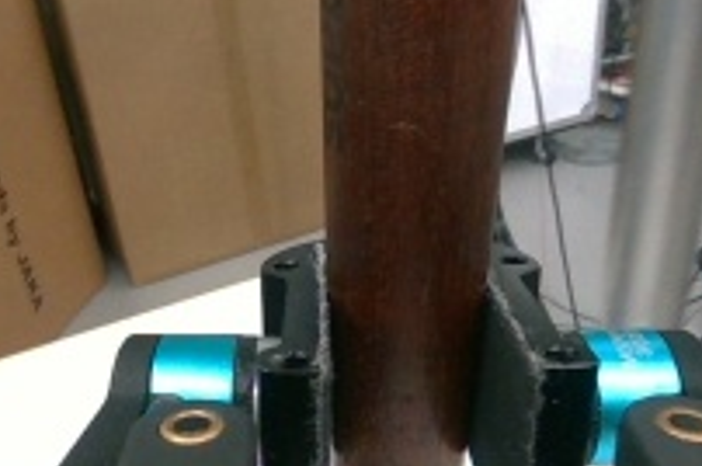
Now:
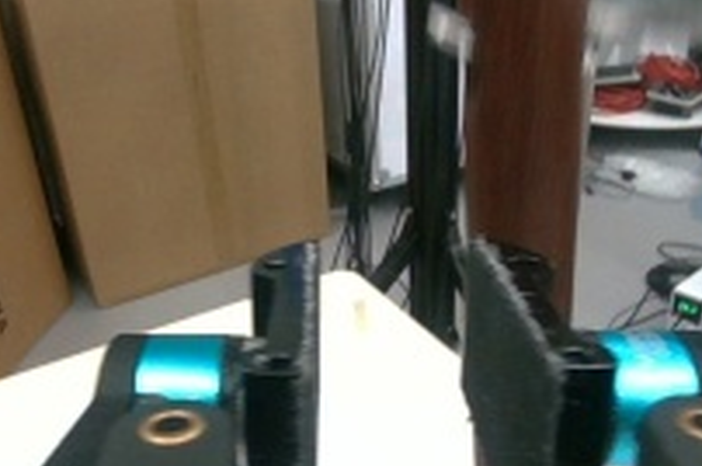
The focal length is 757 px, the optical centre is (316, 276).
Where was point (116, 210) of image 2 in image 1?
[151, 187]
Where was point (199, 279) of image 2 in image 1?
[233, 258]
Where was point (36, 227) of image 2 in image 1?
[71, 204]
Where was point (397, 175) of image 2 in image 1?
hidden
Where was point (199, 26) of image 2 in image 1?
out of view
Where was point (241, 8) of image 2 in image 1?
out of view
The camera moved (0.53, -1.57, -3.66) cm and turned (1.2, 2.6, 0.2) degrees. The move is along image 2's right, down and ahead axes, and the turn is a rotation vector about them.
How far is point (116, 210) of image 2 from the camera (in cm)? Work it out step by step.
Match in image 1: (151, 187)
Lens distortion: small
Corrected for the turn = (151, 187) rotated by (-1.2, -2.6, -0.2) degrees = (115, 203)
Parallax in y = 203 - 210 = -7 px, too small to triangulate
Depth ≈ 193.7 cm
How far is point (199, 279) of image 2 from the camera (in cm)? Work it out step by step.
Match in image 1: (233, 258)
Lens distortion: small
Corrected for the turn = (233, 258) rotated by (-1.2, -2.6, -0.2) degrees = (198, 274)
Parallax in y = 274 - 279 = -5 px, too small to triangulate
Depth ≈ 214.7 cm
